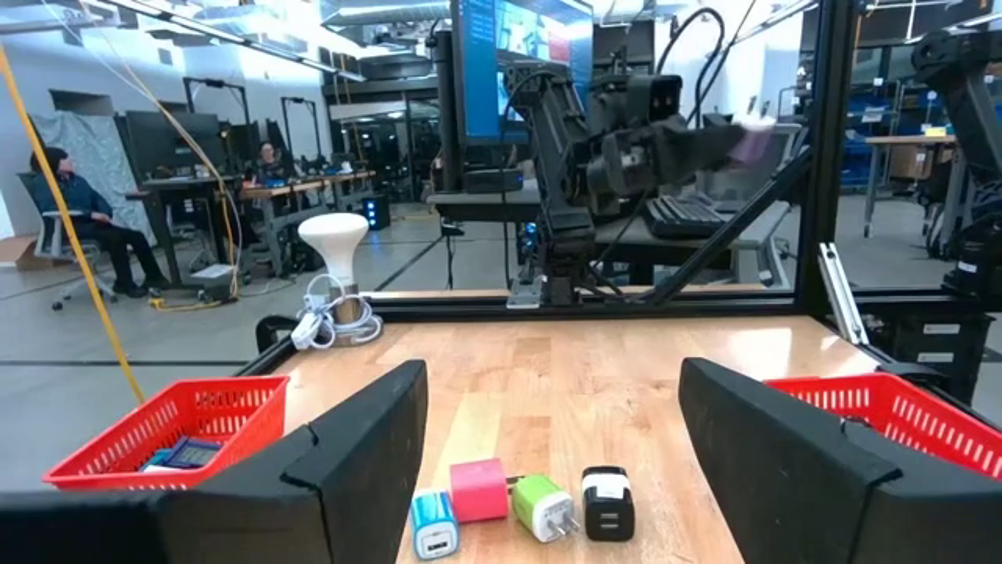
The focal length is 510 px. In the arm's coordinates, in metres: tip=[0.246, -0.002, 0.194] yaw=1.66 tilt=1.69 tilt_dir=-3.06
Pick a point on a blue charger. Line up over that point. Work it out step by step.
Blue charger: pixel (432, 517)
Spot straight below the gripper: below the image
Error right in the image ≈ -0.068 m
Error up in the image ≈ 0.194 m
Image right, in the arm's axes = (cos(yaw), sin(yaw)) = (cos(1.66), sin(1.66)) = (-0.089, 0.996)
Image up, in the arm's axes = (-sin(yaw), cos(yaw)) = (-0.996, -0.089)
Move = error right × image right + error up × image up = -0.068 × (-0.089, 0.996) + 0.194 × (-0.996, -0.089) = (-0.187, -0.085) m
Target = tip + move = (0.246, -0.002) + (-0.187, -0.085) = (0.059, -0.087) m
Length of the move = √((-0.187)² + (-0.085)²) = 0.205 m
Lined up to begin with (within 0.02 m)? 0.205 ≥ 0.02, so no
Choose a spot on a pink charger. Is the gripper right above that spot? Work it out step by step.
Pink charger: pixel (478, 483)
Spot straight below the gripper: below the image
Error right in the image ≈ -0.038 m
Error up in the image ≈ 0.221 m
Image right, in the arm's axes = (cos(yaw), sin(yaw)) = (cos(1.66), sin(1.66)) = (-0.089, 0.996)
Image up, in the arm's axes = (-sin(yaw), cos(yaw)) = (-0.996, -0.089)
Move = error right × image right + error up × image up = -0.038 × (-0.089, 0.996) + 0.221 × (-0.996, -0.089) = (-0.217, -0.058) m
Target = tip + move = (0.246, -0.002) + (-0.217, -0.058) = (0.029, -0.060) m
Length of the move = √((-0.217)² + (-0.058)²) = 0.225 m
Lined up (within 0.02 m)? 0.225 ≥ 0.02, so no
